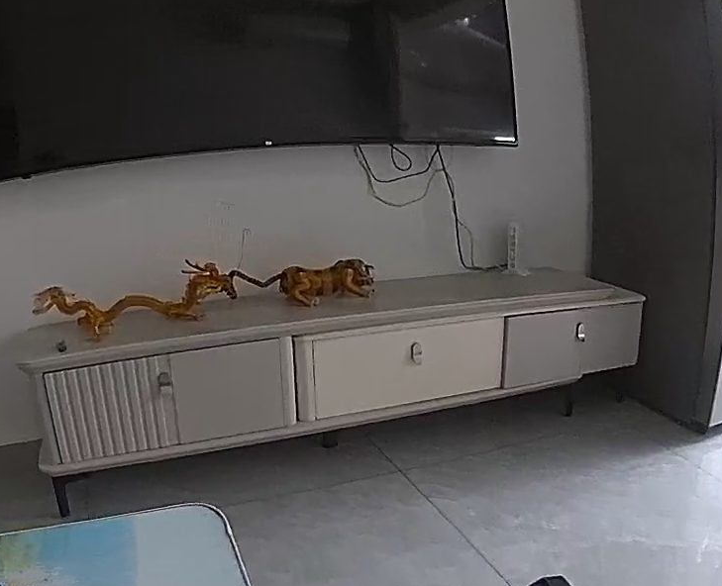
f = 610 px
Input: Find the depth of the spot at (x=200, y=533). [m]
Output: Its depth is about 0.496 m.
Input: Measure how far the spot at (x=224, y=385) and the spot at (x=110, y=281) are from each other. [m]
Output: About 0.428 m.
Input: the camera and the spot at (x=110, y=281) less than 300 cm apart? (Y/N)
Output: Y.
